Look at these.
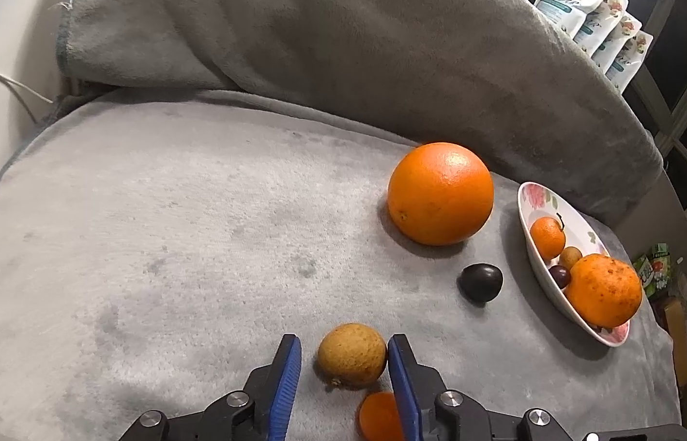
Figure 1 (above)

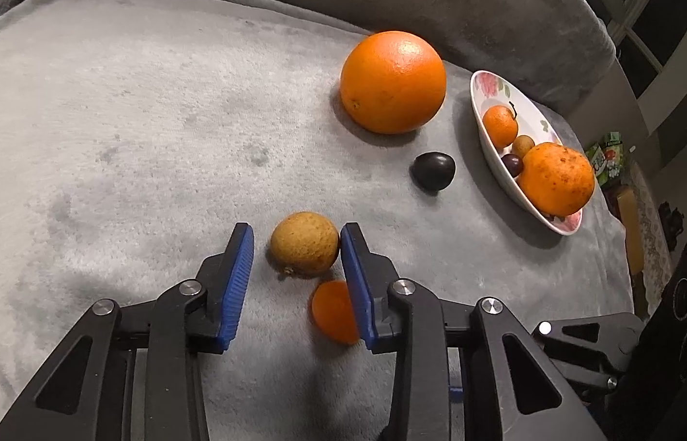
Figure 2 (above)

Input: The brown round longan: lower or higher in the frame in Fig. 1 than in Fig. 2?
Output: lower
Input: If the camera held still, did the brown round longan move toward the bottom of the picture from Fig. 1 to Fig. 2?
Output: no
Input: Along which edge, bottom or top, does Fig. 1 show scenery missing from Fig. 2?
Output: top
